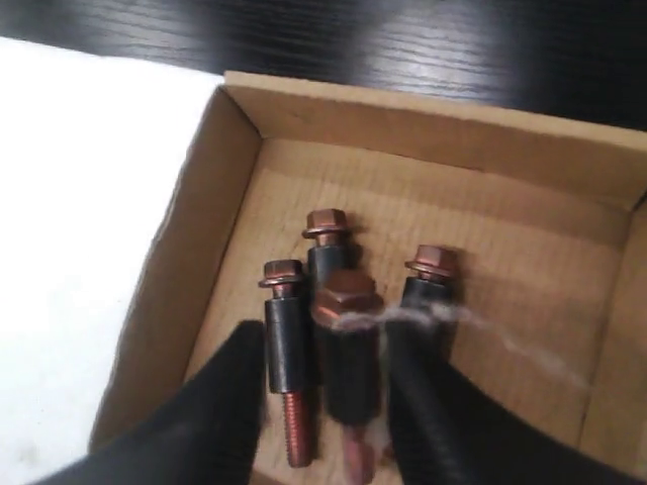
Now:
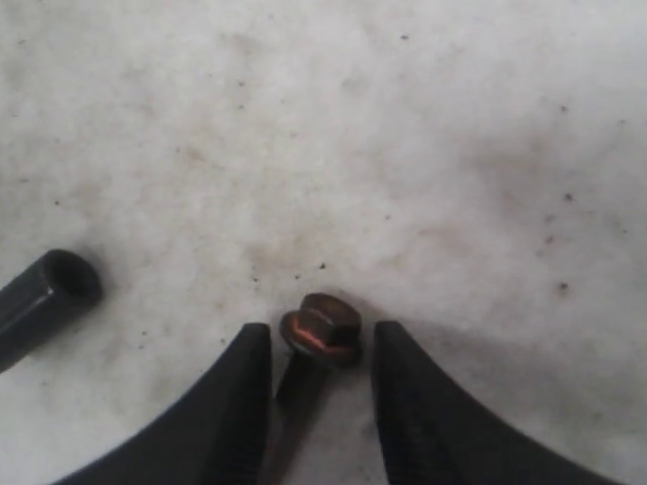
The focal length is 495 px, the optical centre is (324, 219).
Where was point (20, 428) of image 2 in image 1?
out of view
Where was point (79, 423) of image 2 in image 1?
out of view
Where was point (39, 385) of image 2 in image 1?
out of view
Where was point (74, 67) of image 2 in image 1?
out of view
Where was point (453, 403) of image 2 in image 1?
on the gripper
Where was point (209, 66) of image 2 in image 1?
out of view
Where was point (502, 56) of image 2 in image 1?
out of view
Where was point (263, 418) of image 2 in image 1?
on the gripper
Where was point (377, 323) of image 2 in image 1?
on the gripper
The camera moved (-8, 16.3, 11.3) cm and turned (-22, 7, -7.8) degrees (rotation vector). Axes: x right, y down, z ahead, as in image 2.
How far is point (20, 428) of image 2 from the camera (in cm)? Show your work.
Same point in image 1: out of view, so can't triangulate
Depth by eye ≈ 14.4 cm
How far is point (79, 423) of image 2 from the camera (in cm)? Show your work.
Same point in image 1: out of view, so can't triangulate
Depth by eye ≈ 14.0 cm
